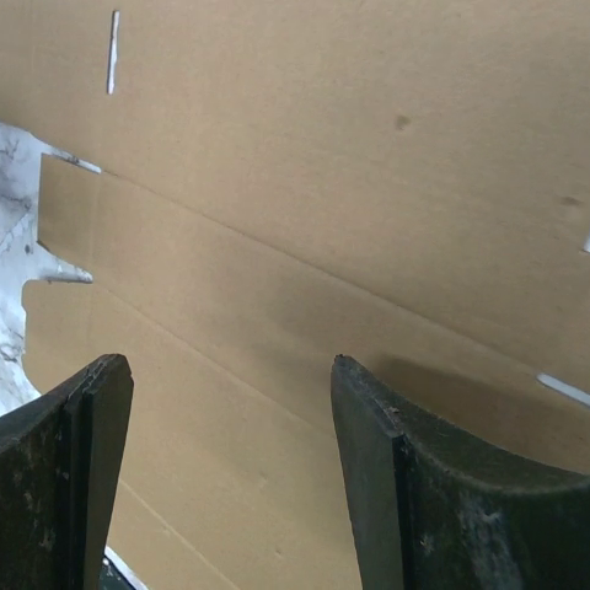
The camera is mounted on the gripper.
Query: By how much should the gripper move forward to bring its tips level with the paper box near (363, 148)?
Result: About 44 mm.
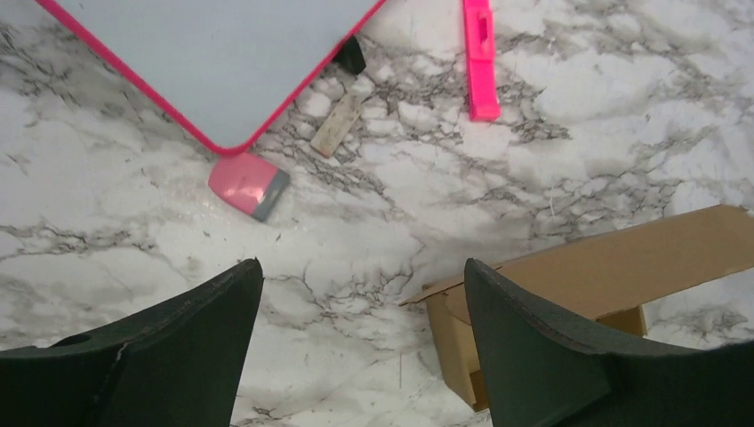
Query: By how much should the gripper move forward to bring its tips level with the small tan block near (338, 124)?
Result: About 184 mm.
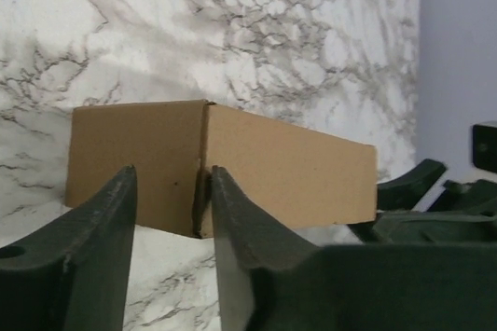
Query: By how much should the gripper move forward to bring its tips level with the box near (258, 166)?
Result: About 16 mm.
